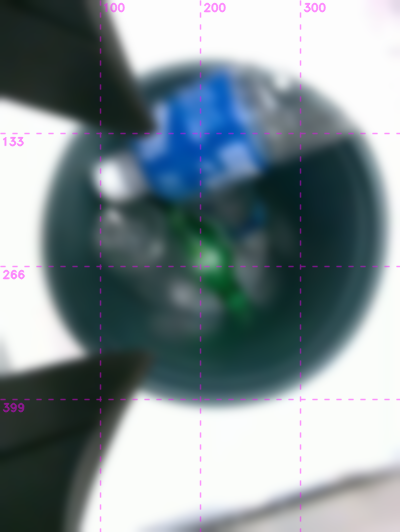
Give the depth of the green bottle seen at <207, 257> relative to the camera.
42.6 centimetres
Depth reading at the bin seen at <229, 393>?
23.4 centimetres
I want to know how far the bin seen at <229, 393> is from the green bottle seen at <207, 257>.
21.3 centimetres
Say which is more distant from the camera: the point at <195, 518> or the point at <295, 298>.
the point at <195, 518>
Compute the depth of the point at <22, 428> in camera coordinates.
8.1 centimetres
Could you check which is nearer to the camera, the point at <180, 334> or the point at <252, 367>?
the point at <252, 367>
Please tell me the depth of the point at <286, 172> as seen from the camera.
31.1 centimetres
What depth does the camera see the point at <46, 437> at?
7.7 centimetres
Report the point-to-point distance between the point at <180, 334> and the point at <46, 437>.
26.1 centimetres
